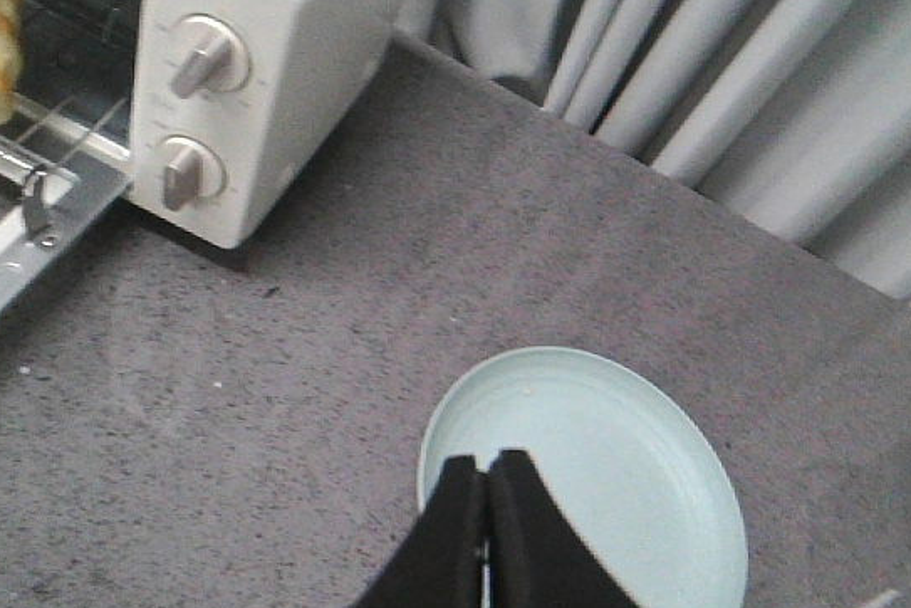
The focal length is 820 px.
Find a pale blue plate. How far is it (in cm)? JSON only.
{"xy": [636, 479], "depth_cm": 49.8}
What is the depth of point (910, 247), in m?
0.71
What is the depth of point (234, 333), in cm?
45.7
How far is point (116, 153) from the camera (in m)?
0.44
